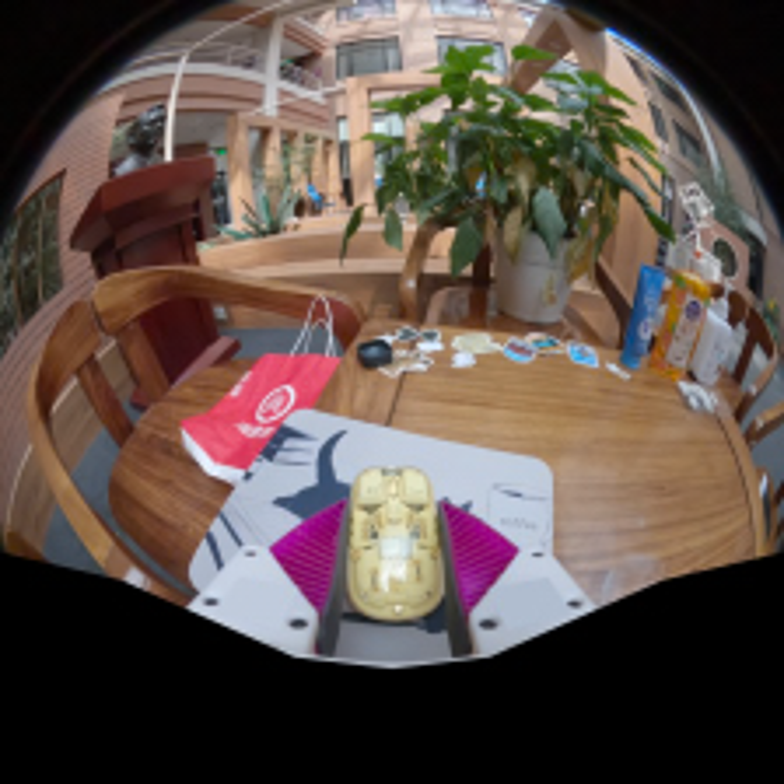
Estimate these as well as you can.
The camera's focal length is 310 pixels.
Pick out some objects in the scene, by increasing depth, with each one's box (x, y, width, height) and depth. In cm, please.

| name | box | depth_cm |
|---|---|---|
| black computer mouse | [357, 340, 35, 28] | 37.0 |
| sticker | [567, 343, 31, 25] | 38.9 |
| sticker | [504, 336, 32, 28] | 39.6 |
| sticker | [525, 332, 39, 22] | 41.1 |
| sticker | [452, 332, 48, 22] | 41.9 |
| red paper bag | [182, 298, 158, 185] | 44.0 |

